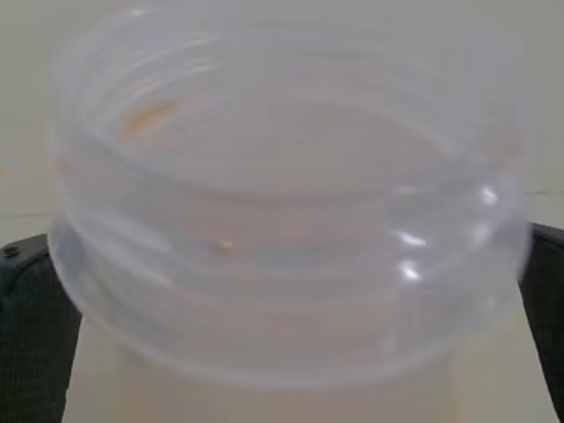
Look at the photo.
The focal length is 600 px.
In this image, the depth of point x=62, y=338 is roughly 84 mm.
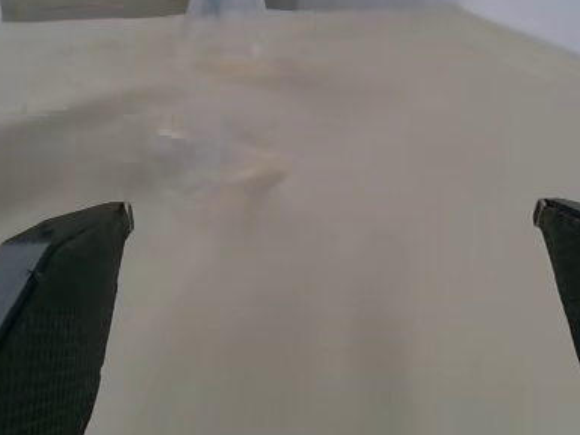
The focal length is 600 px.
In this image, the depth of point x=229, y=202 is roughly 346 mm.
